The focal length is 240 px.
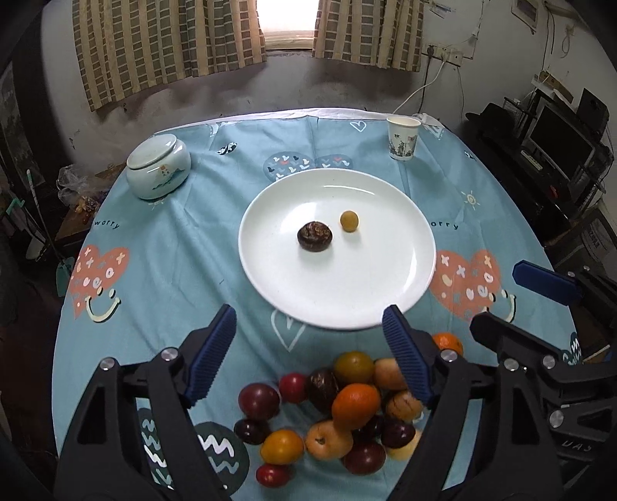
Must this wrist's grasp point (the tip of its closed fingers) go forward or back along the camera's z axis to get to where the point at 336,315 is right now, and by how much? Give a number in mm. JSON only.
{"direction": "forward", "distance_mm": 120}

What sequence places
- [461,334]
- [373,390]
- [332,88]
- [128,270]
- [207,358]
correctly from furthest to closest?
[332,88] → [128,270] → [461,334] → [373,390] → [207,358]

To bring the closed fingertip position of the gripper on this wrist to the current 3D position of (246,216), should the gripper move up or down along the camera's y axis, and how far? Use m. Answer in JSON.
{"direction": "up", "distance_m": 0.071}

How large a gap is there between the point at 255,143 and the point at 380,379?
480 millimetres

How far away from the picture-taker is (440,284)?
0.282m

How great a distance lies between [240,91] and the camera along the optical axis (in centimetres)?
86.9

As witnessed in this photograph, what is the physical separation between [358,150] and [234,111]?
0.785m

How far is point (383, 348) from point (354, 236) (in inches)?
6.10

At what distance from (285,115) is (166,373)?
2.039 ft

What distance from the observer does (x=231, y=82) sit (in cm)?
82.6

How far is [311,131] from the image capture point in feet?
1.616

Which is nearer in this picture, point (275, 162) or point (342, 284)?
point (342, 284)

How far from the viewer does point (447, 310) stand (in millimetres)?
260

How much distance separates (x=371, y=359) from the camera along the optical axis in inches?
8.20

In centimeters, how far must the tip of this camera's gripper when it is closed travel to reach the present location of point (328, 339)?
13.4

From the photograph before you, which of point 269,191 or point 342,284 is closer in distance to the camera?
point 342,284

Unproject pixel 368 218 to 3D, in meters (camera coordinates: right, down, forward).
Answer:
(0.090, -0.038, 0.343)

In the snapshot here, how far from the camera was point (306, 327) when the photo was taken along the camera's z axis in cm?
25.0

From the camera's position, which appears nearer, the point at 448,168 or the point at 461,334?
the point at 461,334

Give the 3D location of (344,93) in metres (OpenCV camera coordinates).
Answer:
(0.167, -0.702, 0.937)

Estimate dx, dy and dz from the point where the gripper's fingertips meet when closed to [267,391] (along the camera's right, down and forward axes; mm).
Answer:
(-38, 102, 56)

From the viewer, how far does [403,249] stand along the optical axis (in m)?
0.309

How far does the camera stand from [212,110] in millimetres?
912

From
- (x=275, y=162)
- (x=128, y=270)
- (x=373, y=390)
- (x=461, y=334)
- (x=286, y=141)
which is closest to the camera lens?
(x=373, y=390)

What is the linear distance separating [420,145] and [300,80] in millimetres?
690

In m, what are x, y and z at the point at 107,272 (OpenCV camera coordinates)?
(-0.316, 0.044, 0.271)

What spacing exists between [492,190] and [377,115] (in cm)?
36.2
